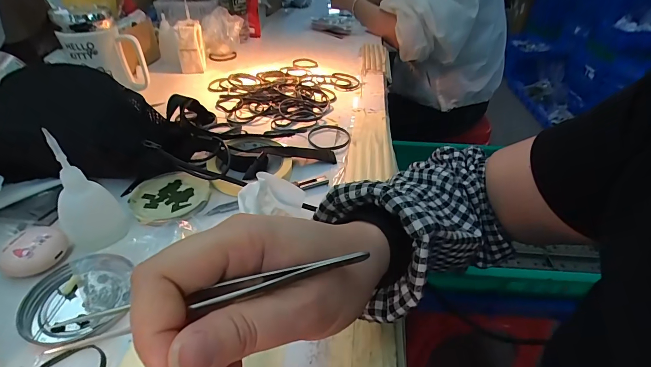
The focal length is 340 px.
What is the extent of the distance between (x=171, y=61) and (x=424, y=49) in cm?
61.5

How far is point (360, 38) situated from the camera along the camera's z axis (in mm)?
989

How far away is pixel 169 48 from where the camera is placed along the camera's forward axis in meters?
0.68

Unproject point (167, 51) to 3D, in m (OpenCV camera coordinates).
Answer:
(-0.324, -0.271, 0.692)

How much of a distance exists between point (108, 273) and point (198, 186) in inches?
4.94

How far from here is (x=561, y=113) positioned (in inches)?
92.16

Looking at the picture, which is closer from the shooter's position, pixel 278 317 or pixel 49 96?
pixel 278 317

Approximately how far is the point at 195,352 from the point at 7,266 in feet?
0.89

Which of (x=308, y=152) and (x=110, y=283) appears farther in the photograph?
(x=308, y=152)

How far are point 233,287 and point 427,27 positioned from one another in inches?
35.35

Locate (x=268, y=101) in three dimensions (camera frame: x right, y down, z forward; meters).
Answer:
(-0.093, -0.134, 0.551)

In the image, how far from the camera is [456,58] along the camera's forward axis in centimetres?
92.4

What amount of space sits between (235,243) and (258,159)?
257 mm

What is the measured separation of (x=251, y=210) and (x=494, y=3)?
930mm

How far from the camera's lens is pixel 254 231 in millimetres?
145

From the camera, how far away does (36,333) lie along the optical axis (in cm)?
24.9

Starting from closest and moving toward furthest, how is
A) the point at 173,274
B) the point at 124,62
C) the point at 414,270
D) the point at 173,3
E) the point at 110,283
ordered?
the point at 173,274
the point at 414,270
the point at 110,283
the point at 124,62
the point at 173,3

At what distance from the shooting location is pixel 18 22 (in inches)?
18.95

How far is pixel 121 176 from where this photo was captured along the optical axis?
38.7 centimetres

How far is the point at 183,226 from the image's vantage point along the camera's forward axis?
331 mm

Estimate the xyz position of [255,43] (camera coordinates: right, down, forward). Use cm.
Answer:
(-18.6, -37.0, 89.3)

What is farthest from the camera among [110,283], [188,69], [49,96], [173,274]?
[188,69]
